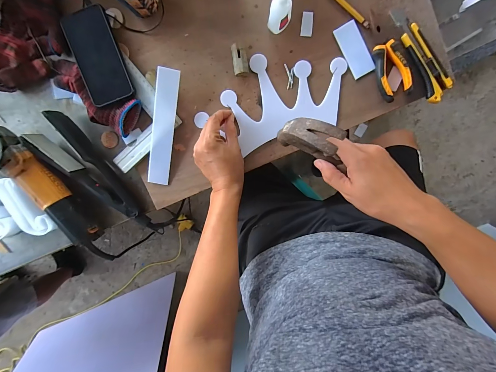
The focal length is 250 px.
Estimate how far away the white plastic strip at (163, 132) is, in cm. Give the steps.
Opposite edges: (168, 67), (159, 184)
Physical size parallel to the image plane ≈ 21.8 cm
Size in the image = √((168 - 159)² + (184 - 67)²) = 117 px
Distance from the camera = focal length × physical size / size in the image = 250 × 21.8 / 117 = 46.6 cm
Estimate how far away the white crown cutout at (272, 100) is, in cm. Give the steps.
Opposite edges: (219, 101), (339, 101)
Physical size parallel to the image plane ≈ 21.9 cm
Size in the image = 339 - 219 = 120 px
Distance from the camera = focal length × physical size / size in the image = 250 × 21.9 / 120 = 45.6 cm
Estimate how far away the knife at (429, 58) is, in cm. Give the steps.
Opposite edges: (410, 23), (450, 88)
Physical size parallel to the image plane ≈ 13.0 cm
Size in the image = √((450 - 410)² + (88 - 23)²) = 76 px
Distance from the camera = focal length × physical size / size in the image = 250 × 13.0 / 76 = 42.8 cm
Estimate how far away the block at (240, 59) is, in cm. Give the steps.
Opposite edges: (235, 43), (240, 76)
Physical size parallel to the image plane ≈ 6.0 cm
Size in the image = √((240 - 235)² + (76 - 43)²) = 33 px
Distance from the camera = focal length × physical size / size in the image = 250 × 6.0 / 33 = 45.5 cm
